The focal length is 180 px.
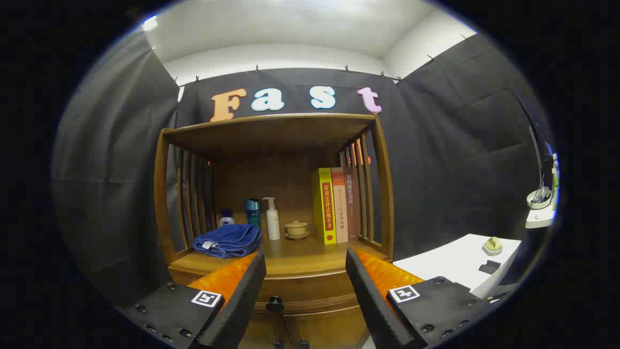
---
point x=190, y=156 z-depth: 21 in
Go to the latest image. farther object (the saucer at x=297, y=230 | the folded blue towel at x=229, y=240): the saucer
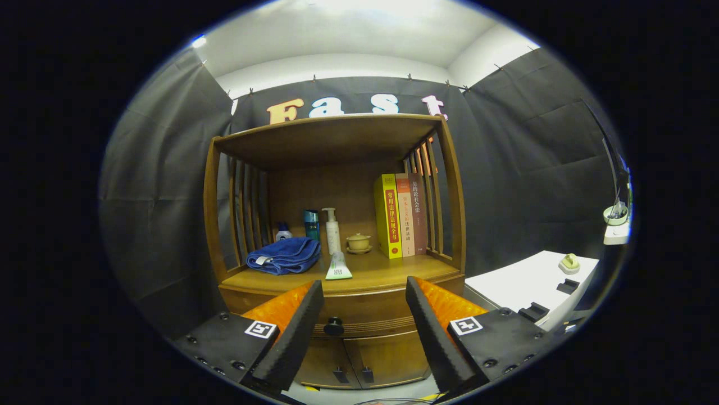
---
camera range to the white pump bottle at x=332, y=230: 28 in
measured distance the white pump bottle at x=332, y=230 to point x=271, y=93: 44 in
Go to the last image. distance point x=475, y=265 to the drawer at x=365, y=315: 36 in
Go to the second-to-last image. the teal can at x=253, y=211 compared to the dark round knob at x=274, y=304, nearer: the dark round knob
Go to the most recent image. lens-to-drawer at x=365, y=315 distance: 14 in
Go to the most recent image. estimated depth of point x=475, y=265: 38 in
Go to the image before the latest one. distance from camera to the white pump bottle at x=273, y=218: 26 in
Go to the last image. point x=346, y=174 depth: 32 in
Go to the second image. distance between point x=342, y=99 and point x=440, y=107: 25 in
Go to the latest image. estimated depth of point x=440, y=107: 38 in
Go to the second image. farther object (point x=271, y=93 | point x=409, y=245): point x=271, y=93
